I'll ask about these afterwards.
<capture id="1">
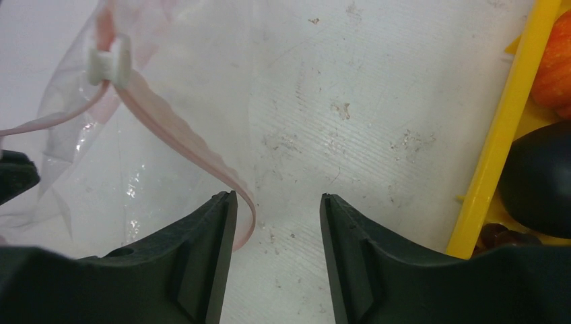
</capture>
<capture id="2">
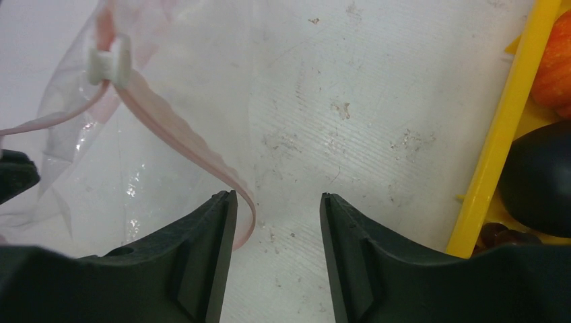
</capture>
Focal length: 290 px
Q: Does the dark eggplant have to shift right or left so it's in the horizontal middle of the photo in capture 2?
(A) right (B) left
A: (B) left
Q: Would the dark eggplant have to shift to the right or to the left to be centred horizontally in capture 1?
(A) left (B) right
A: (A) left
